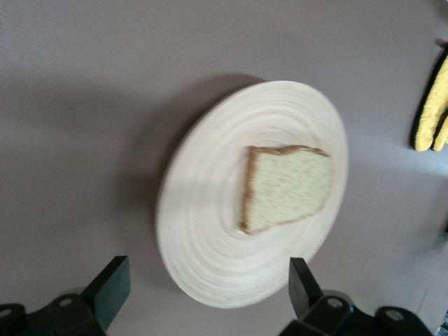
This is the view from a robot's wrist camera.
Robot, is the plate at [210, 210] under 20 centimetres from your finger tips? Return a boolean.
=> True
